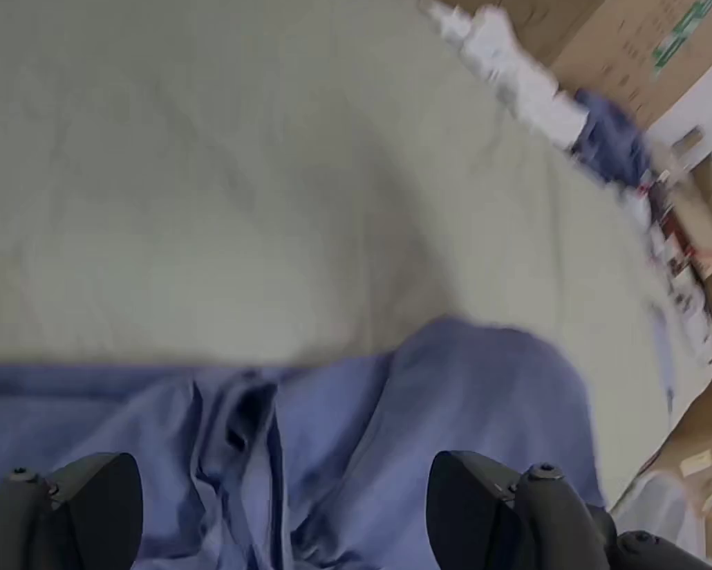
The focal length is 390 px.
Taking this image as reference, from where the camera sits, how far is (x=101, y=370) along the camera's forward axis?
0.531ft

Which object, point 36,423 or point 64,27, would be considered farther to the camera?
point 64,27

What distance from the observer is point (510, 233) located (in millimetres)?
376

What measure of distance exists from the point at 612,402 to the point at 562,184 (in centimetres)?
30.3

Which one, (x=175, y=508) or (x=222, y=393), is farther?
(x=222, y=393)

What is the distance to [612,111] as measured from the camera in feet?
2.12

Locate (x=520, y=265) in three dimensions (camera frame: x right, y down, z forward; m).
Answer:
(0.158, -0.018, 0.360)

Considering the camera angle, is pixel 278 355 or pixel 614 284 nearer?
pixel 278 355

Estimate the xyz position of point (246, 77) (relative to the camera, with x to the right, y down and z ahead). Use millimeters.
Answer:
(-90, -183, 303)

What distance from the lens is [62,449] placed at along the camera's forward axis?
13.2 centimetres

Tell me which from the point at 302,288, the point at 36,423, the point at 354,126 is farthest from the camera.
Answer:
the point at 354,126

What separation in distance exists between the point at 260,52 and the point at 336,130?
4.65 inches

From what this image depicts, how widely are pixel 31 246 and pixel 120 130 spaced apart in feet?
0.35

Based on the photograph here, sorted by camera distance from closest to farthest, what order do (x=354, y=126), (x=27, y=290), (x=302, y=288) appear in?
(x=27, y=290), (x=302, y=288), (x=354, y=126)

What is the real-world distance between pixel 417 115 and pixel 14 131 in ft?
1.23

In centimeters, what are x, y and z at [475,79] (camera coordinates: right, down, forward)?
(19.4, -31.1, 53.9)

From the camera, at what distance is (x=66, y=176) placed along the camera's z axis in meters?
0.19

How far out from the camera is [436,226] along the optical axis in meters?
0.32

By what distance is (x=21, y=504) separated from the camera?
47 mm

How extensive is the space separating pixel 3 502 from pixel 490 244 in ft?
1.21

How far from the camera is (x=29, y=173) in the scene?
180 mm

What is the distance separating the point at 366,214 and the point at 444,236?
0.07 metres

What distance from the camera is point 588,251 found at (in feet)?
1.50
